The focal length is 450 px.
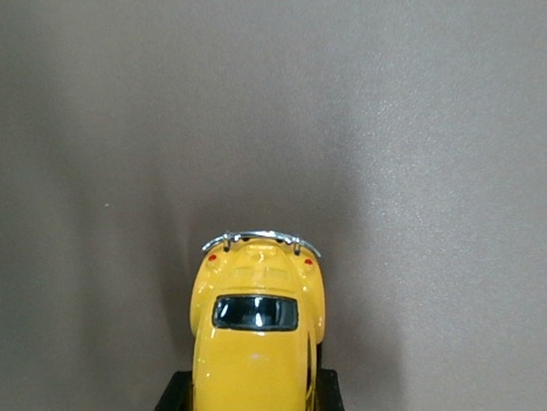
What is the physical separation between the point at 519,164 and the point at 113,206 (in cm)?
14.5

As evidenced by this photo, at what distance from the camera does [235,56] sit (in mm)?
161

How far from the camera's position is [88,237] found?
0.17 metres

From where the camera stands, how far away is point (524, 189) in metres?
0.16

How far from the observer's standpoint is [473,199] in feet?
0.52

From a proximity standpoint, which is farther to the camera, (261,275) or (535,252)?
(535,252)

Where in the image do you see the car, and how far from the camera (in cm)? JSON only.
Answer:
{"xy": [256, 377], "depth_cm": 12.8}

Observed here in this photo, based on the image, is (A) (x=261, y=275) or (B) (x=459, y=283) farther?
(B) (x=459, y=283)

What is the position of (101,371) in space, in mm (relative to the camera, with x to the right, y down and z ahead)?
(-67, 65, 174)

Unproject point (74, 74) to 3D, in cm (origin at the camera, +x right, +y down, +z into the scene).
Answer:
(-7.1, -4.7, 16.5)

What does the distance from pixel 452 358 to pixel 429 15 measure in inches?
4.78

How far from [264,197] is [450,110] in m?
0.07

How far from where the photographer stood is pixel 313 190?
0.16 metres

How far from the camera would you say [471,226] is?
0.521 ft

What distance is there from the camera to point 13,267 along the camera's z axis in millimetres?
174

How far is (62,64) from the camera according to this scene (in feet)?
0.54

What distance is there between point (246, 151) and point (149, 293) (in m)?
0.06
